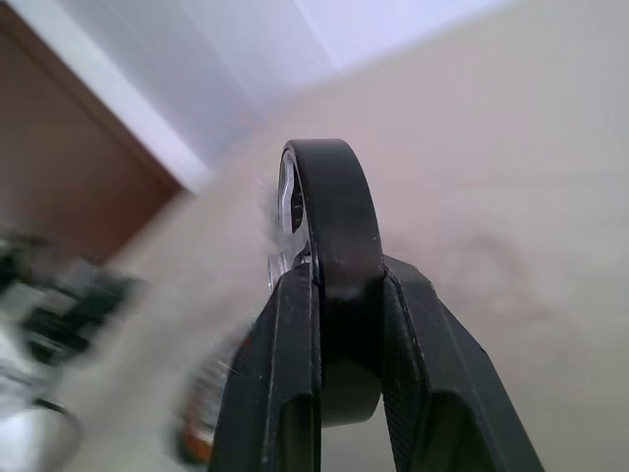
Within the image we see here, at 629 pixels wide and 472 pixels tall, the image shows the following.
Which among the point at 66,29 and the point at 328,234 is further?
the point at 66,29

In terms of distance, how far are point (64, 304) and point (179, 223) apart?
566 millimetres

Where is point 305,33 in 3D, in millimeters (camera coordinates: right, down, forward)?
(-12, -422, 803)

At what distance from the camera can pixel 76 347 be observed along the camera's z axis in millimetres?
299

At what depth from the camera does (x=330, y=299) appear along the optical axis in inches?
3.02

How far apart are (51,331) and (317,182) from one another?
0.299 m

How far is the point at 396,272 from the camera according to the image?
7.9 centimetres

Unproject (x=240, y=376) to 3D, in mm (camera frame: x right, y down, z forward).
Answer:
(-11, 23, 62)

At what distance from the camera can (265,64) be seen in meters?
0.920

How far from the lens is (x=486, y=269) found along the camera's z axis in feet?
0.745

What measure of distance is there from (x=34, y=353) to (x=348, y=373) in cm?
31.4

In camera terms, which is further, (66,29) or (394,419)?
(66,29)

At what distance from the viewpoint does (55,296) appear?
11.90 inches

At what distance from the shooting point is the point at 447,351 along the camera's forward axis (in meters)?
0.063

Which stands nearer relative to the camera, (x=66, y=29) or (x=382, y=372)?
(x=382, y=372)

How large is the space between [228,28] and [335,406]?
991mm

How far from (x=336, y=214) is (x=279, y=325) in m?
0.030

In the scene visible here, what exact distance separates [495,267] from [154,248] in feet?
2.464

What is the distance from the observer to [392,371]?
71mm

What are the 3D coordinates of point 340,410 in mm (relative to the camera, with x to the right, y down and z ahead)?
(6, 38, 84)

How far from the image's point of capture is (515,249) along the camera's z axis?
22.4 cm
